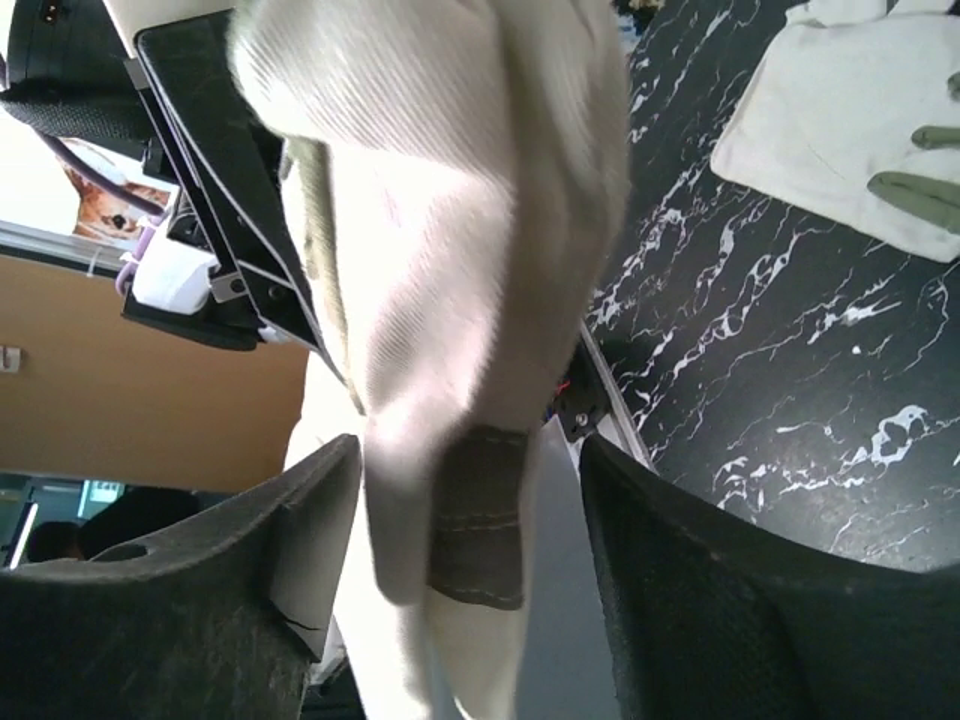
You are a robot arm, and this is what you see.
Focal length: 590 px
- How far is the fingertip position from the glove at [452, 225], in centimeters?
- I'd put it at 8.5 centimeters.
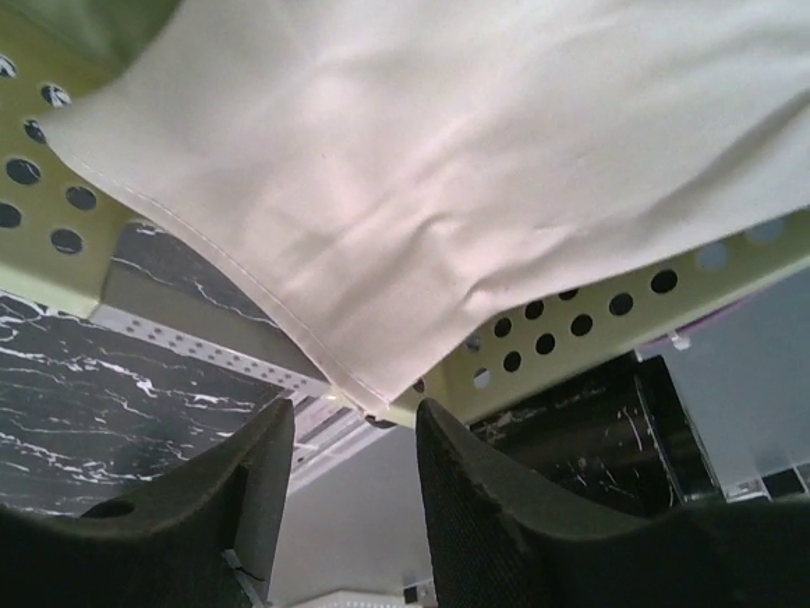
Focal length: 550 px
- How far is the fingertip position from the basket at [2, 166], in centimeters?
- I'd put it at 11.2 centimeters.
